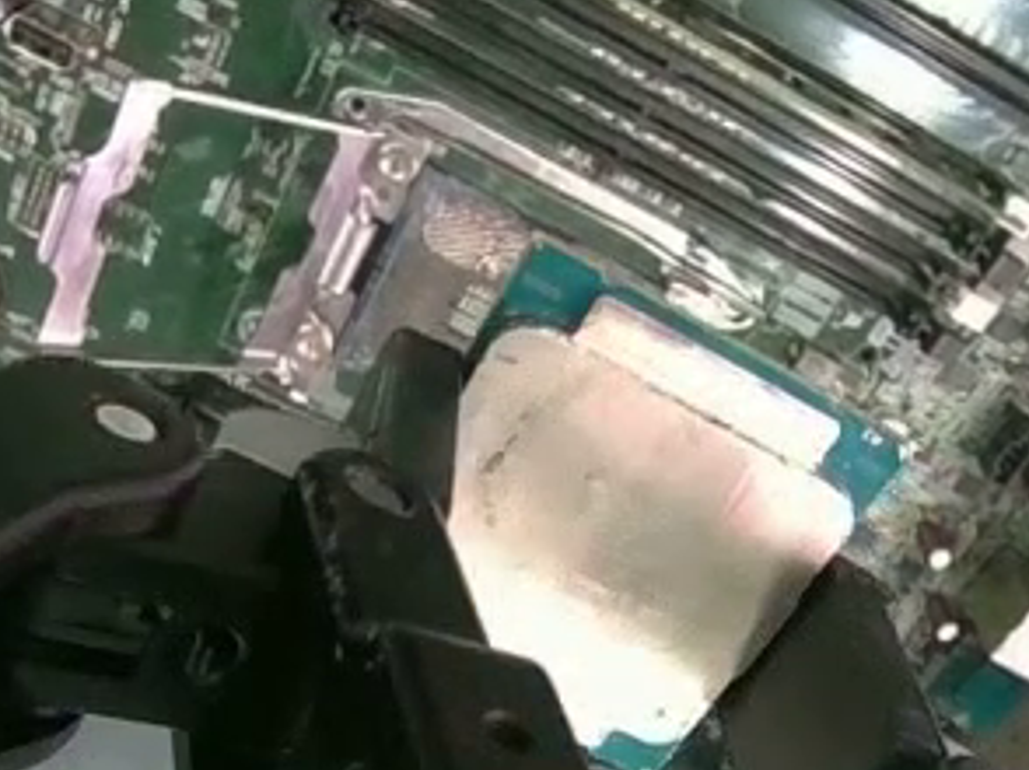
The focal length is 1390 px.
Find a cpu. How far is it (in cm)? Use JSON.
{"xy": [638, 540], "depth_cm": 14.9}
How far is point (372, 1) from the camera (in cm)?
28.0
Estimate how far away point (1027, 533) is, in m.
0.342
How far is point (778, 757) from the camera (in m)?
0.148
